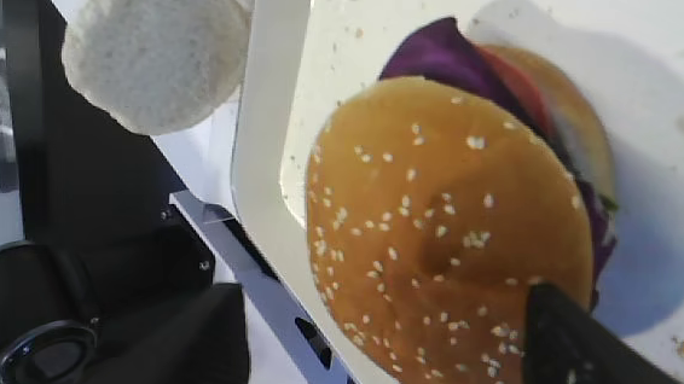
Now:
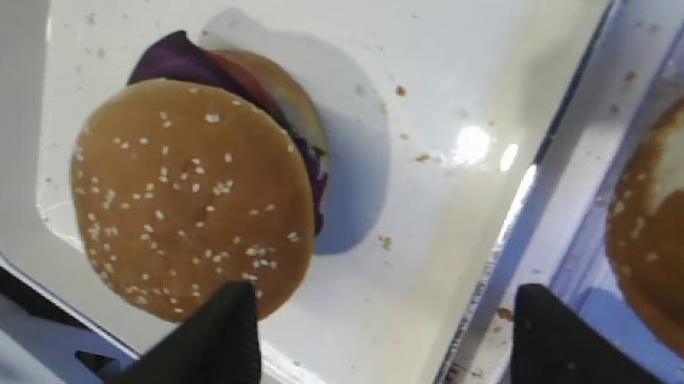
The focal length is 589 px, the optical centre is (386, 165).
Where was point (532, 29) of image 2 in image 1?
out of view
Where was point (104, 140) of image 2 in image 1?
[344, 146]
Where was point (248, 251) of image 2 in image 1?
[494, 330]
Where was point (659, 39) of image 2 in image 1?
out of view
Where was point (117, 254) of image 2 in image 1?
[340, 283]
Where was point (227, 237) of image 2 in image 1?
[471, 304]
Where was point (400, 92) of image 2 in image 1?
out of view
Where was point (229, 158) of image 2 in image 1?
[489, 202]
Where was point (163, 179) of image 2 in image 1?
[403, 211]
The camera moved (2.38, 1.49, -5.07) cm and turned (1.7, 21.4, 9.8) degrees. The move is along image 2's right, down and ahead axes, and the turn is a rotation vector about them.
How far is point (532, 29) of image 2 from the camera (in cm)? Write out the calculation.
Same point in image 1: out of view, so can't triangulate
Estimated depth ≈ 19.2 cm
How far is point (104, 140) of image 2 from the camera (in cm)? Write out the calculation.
Same point in image 1: (344, 146)
Lens distortion: small
Corrected for the turn = (344, 146) rotated by (-1.7, -21.4, -9.8) degrees = (105, 191)
Disparity in y = 191 - 140 = 51 px
Pixels from centre = 191 - 165 = 26 px
Depth = (focal length × move down - pixels from centre × move ahead) / disparity = (589 × 1.49 - 26 × (-5.07)) / 51 = (877.61 - (-131.82)) / 51 = 1009.43 / 51 = 19.8 cm
